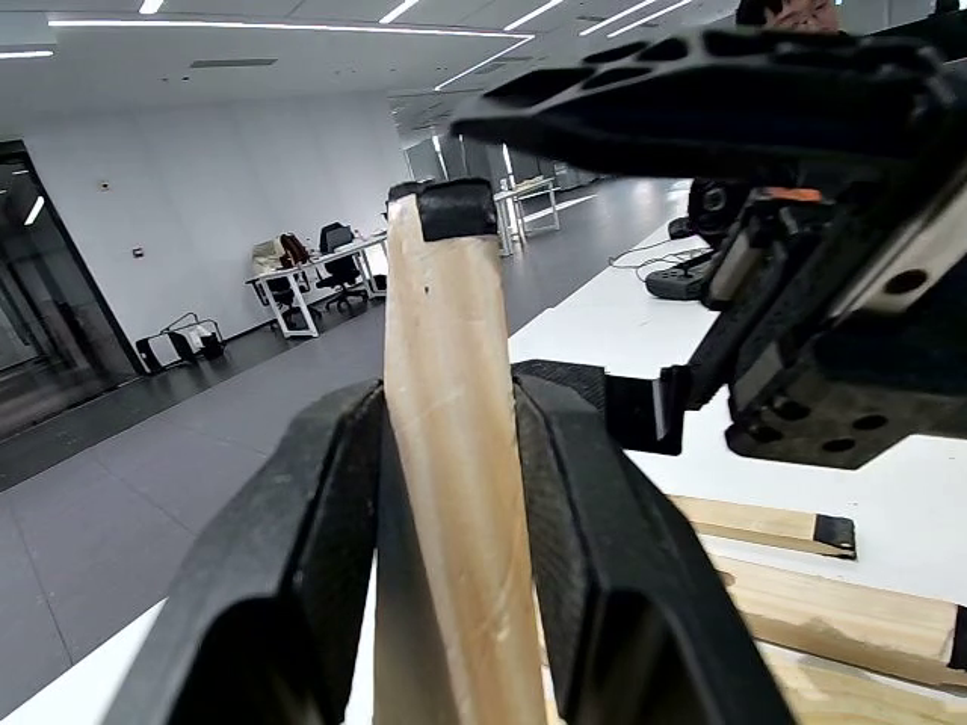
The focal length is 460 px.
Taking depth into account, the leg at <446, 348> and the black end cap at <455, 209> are three centimetres apart.
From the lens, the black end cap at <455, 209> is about ten centimetres away.
